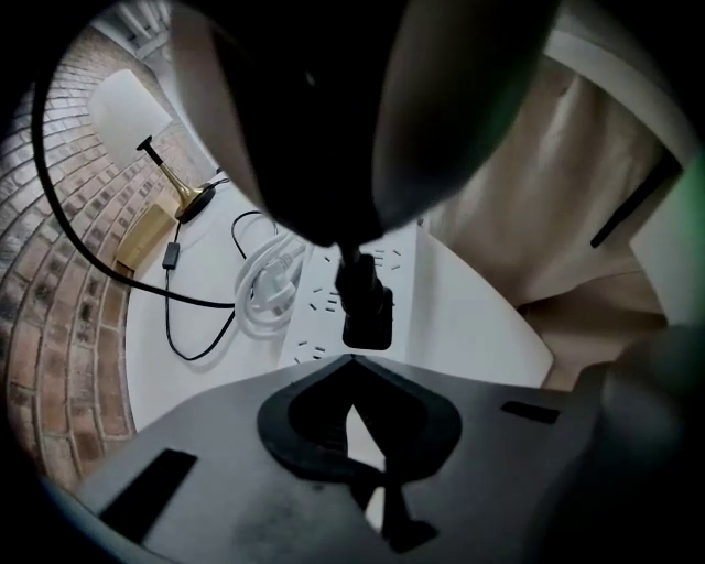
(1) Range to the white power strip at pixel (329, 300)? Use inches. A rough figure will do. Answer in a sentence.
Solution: The white power strip at pixel (329, 300) lies at roughly 5 inches from the camera.
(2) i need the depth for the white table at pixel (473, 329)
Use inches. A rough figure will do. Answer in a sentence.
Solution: The white table at pixel (473, 329) sits 5 inches from the camera.
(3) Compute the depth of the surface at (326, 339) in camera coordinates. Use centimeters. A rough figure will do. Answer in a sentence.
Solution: The distance between the lens and the surface at (326, 339) is 12 centimeters.
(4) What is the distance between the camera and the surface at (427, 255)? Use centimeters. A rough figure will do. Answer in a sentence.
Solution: The camera is separated from the surface at (427, 255) by 17 centimeters.
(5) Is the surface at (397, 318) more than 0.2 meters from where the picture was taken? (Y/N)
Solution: N
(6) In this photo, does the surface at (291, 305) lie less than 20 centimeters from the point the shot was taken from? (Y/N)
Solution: Y
